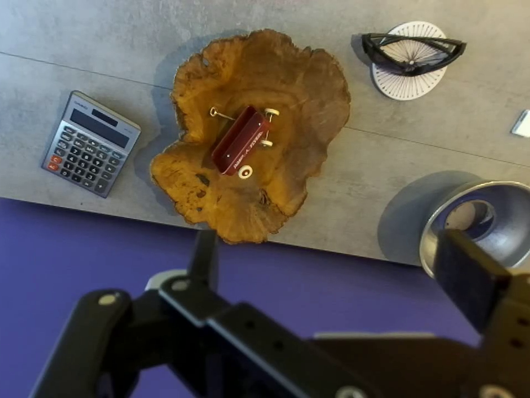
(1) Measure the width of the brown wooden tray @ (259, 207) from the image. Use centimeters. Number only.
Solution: 23.4
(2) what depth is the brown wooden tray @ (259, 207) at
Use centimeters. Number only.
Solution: 62.6
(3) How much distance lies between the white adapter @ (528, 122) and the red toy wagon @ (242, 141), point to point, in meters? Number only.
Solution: 0.433
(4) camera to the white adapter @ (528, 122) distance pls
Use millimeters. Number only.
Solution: 608
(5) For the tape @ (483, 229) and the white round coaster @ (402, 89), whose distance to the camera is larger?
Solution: tape
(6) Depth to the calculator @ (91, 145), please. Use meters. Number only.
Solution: 0.585
